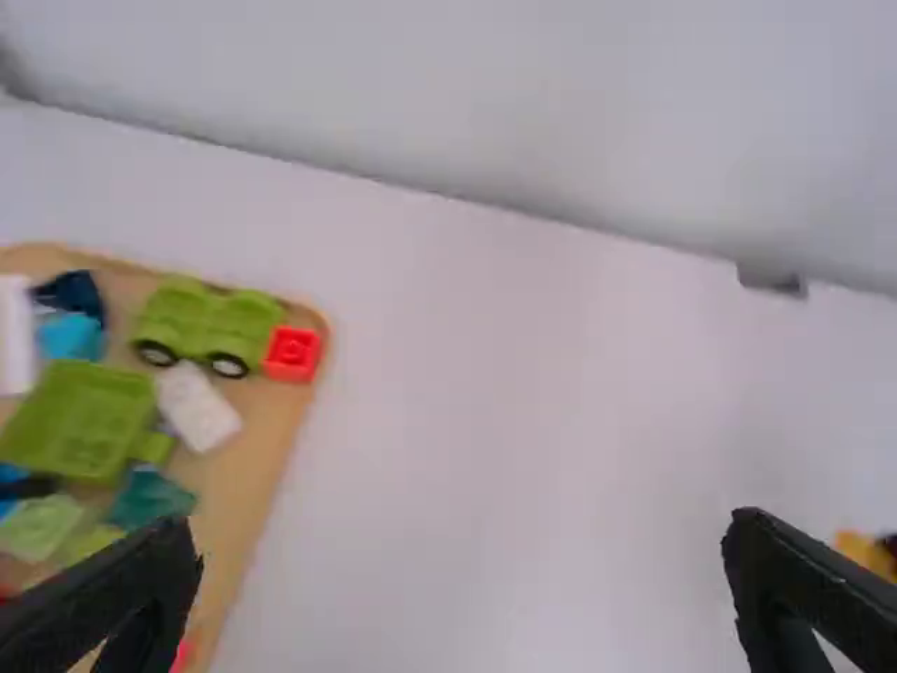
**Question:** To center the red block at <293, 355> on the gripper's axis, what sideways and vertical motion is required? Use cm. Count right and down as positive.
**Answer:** (-11.4, 10.0)

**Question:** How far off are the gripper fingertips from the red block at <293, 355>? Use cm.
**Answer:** 30.2

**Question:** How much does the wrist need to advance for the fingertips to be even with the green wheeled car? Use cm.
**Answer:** 27.2

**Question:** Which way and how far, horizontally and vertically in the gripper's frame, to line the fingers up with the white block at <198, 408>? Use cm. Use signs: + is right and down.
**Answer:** (-16.9, 12.0)

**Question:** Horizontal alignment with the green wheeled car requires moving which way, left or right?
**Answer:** left

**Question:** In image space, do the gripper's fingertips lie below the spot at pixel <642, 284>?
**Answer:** yes

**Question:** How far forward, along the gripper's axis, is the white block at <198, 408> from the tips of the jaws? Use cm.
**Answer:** 22.6

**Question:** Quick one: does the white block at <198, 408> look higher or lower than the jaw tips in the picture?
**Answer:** higher

